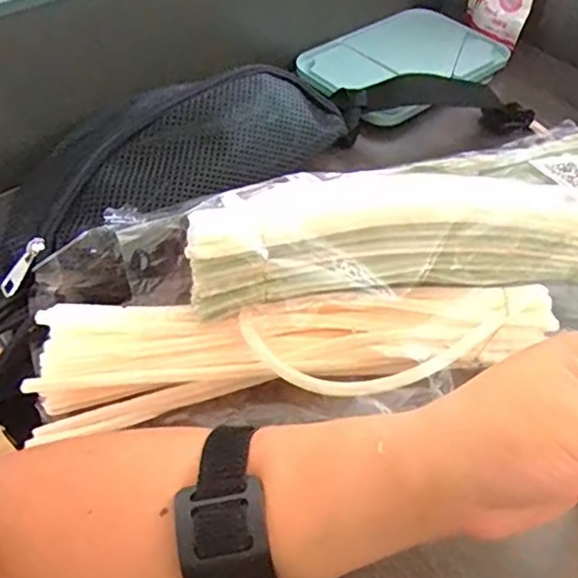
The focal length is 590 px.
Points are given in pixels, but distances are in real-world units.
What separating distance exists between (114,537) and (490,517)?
5.88 inches

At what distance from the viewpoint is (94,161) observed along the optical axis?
0.376m

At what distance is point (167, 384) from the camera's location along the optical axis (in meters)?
0.338

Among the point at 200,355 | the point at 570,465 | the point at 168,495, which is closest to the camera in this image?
the point at 570,465

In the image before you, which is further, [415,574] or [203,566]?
[415,574]

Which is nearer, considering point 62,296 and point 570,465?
point 570,465

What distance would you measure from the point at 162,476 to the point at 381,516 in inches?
3.60

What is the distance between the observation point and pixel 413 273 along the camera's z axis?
34.5cm

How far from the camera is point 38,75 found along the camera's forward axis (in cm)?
47.2

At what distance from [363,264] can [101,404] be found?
0.168 metres

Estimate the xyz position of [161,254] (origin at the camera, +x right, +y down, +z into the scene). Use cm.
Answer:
(-8.2, -2.2, 38.4)

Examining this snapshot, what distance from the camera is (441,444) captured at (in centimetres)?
22.6

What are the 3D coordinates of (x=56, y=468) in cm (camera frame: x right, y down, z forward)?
(-10.3, 8.0, 26.2)

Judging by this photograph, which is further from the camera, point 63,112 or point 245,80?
point 63,112

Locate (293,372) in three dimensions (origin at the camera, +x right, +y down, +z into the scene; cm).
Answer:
(0.2, 4.9, 34.5)

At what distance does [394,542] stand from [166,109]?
0.965 feet

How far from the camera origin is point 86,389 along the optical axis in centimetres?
32.8

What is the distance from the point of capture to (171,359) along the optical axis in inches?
13.28

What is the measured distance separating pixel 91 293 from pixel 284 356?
12.7 centimetres

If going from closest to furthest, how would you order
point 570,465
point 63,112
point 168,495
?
point 570,465
point 168,495
point 63,112

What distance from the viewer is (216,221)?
0.327 meters

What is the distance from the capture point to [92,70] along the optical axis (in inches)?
19.66

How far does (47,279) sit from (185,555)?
17.7 cm
